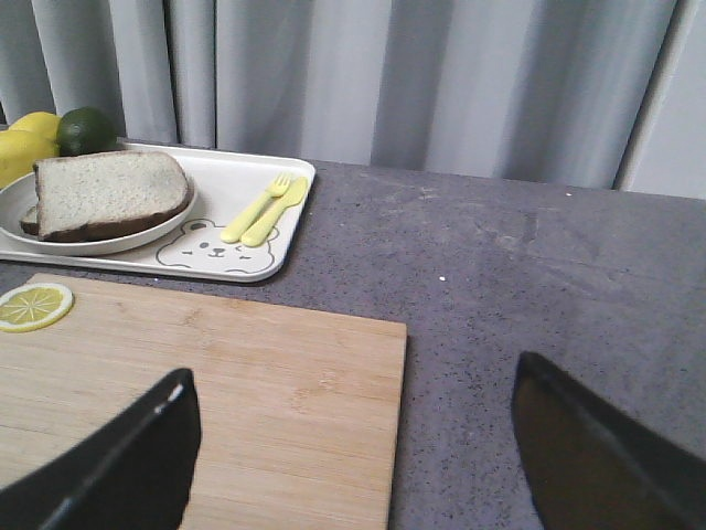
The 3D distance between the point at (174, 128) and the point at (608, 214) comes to 0.59 m.
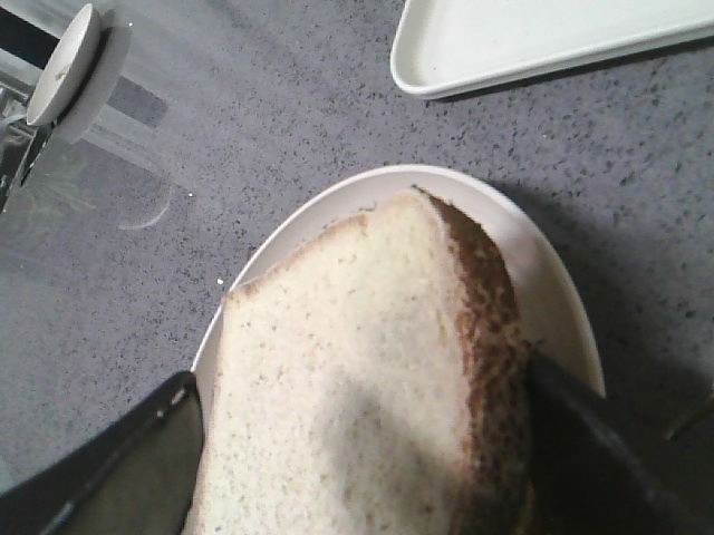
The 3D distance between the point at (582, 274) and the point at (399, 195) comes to 0.07 m.
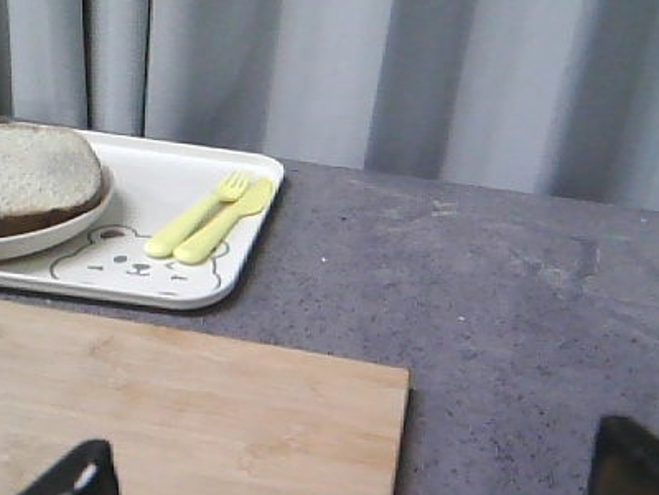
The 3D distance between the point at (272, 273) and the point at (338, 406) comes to 0.18 m.
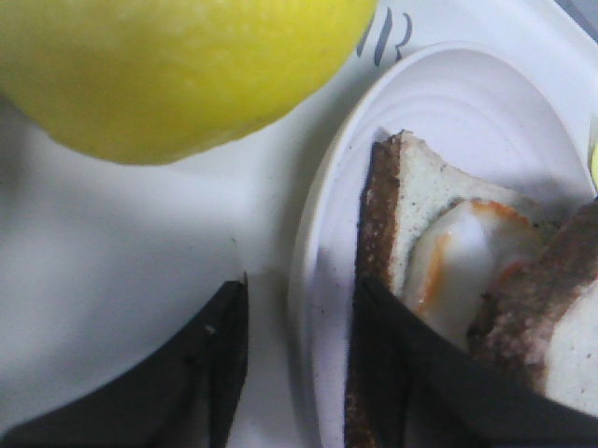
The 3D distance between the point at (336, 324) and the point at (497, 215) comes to 0.07 m.
